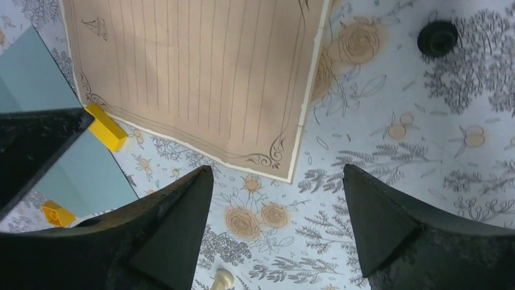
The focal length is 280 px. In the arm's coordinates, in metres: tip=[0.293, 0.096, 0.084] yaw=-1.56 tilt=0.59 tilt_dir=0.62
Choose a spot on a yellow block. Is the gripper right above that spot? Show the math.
Yellow block: pixel (104, 128)
Going straight down, the gripper lands at: (316, 122)
Gap right in the picture ~ -0.223 m
Gap up in the picture ~ -0.031 m
Picture right, in the arm's axes = (cos(yaw), sin(yaw)) = (cos(-1.56), sin(-1.56)) = (0.011, -1.000)
Picture up, in the arm's axes = (-sin(yaw), cos(yaw)) = (1.000, 0.011)
Move = gap right * picture right + gap up * picture up = -0.223 * (0.011, -1.000) + (-0.031) * (1.000, 0.011) = (-0.033, 0.223) m
Target = tip + move = (0.293, 0.096) + (-0.033, 0.223) = (0.260, 0.319) m
Distance to move = sqrt((-0.033)**2 + 0.223**2) = 0.225 m
Lined up (within 0.02 m)? 0.225 >= 0.02, so no
